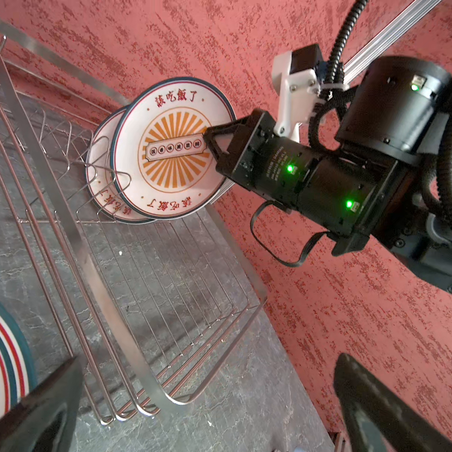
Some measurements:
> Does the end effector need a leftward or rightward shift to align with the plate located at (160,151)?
Left.
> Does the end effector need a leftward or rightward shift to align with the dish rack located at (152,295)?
Left.
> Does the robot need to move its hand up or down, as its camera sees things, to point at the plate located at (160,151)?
Up.
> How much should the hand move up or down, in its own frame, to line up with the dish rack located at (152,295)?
Down 17.5 cm.
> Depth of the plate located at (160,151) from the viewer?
Roughly 35.0 cm.
